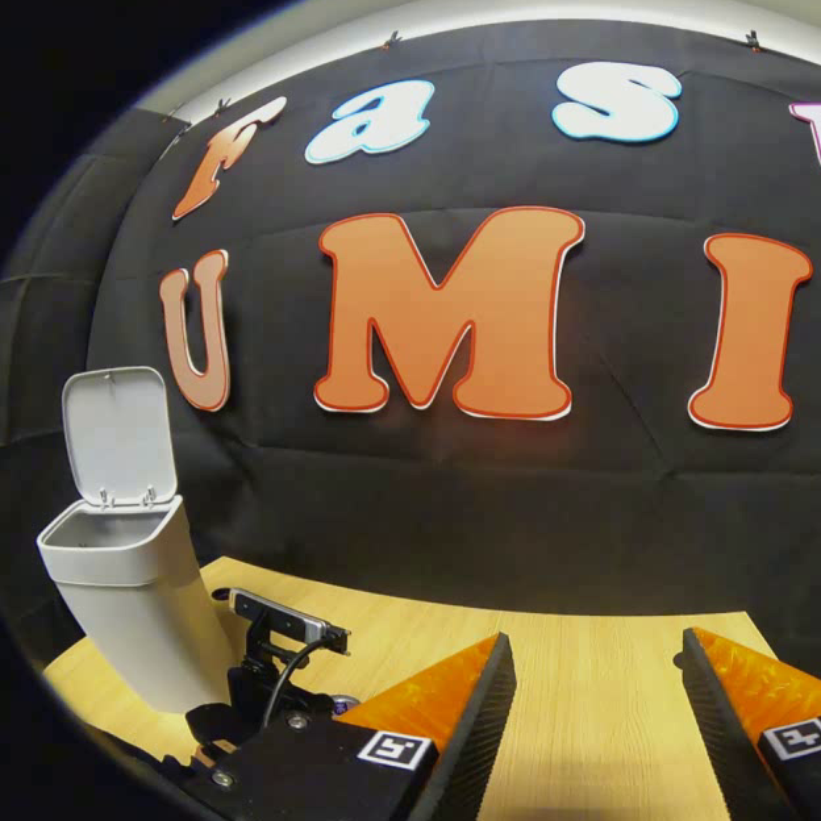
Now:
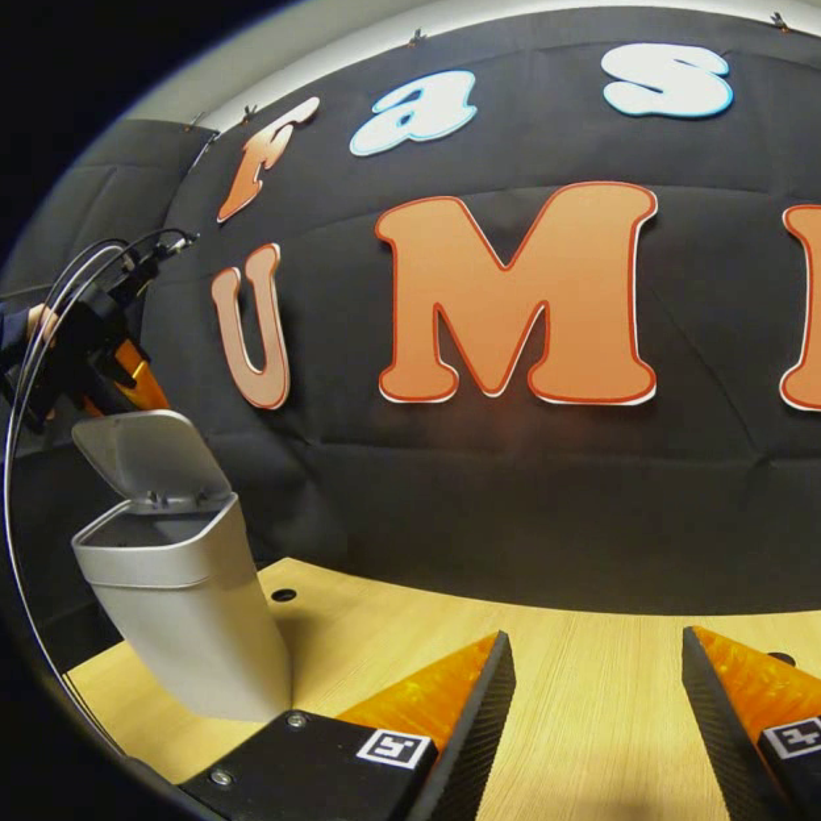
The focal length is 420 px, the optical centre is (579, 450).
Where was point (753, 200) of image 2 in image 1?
[678, 227]
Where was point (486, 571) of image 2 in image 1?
[412, 573]
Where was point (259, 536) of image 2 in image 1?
[200, 535]
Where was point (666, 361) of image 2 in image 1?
[582, 380]
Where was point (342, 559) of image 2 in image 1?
[278, 559]
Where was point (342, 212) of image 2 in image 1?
[291, 220]
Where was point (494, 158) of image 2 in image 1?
[438, 175]
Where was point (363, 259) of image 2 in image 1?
[306, 270]
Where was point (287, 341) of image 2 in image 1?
[229, 346]
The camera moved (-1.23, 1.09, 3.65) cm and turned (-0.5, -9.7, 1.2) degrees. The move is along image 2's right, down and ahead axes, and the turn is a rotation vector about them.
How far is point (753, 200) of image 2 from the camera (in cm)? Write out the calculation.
Match in image 1: (678, 227)
Lens distortion: too large to triangulate
Estimated depth ≈ 36.5 cm
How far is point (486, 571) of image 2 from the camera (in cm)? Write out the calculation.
Match in image 1: (412, 573)
Lens distortion: too large to triangulate
Estimated depth ≈ 56.7 cm
